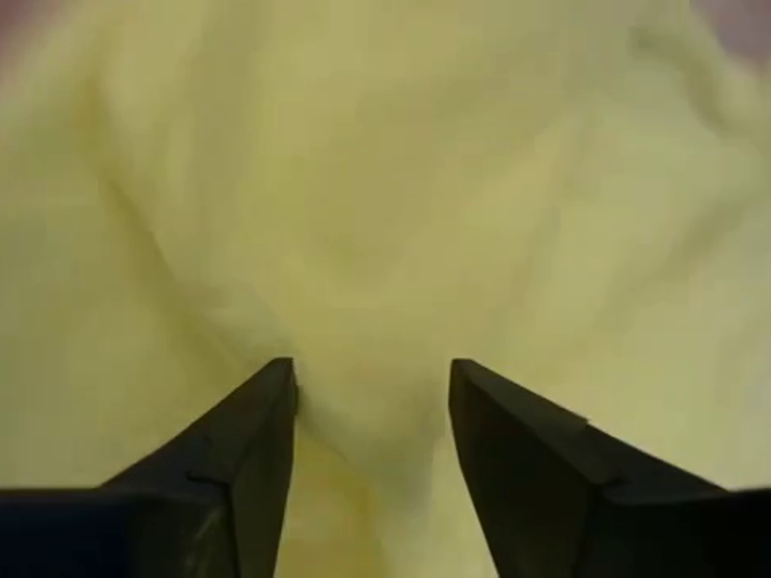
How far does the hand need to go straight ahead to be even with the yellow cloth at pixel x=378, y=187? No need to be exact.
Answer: 6 centimetres from the fingertips.
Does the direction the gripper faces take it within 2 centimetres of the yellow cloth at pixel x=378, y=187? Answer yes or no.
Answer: no
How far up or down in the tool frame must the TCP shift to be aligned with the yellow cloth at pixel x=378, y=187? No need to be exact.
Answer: You'd move 3 centimetres up.
